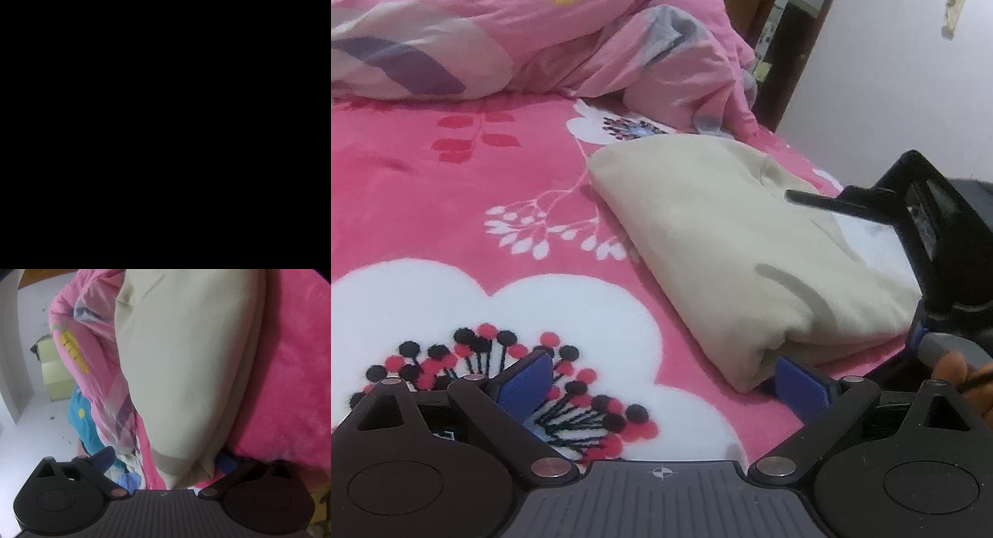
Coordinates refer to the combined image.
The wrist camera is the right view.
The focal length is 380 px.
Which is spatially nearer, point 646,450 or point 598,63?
point 646,450

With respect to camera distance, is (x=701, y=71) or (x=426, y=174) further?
(x=701, y=71)

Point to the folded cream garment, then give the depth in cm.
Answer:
(728, 248), 21.8 cm

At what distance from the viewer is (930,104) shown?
1179 millimetres

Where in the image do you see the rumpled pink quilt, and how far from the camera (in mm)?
(500, 29), 374 mm

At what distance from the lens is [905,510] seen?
0.044 meters

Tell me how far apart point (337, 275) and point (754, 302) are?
227 millimetres

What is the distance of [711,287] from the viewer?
20.4cm

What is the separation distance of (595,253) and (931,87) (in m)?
1.664

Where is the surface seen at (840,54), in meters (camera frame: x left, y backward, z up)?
(-0.946, -1.625, 1.139)

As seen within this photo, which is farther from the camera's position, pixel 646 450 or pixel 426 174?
pixel 426 174

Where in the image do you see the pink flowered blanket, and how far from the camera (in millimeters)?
(408, 198), 231 millimeters

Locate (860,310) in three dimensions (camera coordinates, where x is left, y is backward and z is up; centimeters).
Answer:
(-12.8, -22.1, -2.7)

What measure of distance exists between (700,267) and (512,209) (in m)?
0.151

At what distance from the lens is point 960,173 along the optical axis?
107.9 cm

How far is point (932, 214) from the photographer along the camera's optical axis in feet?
0.481

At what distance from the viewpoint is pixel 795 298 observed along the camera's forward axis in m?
0.202

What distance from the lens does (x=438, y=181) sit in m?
0.264

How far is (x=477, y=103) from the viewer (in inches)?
17.85

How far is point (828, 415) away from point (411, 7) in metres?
0.537
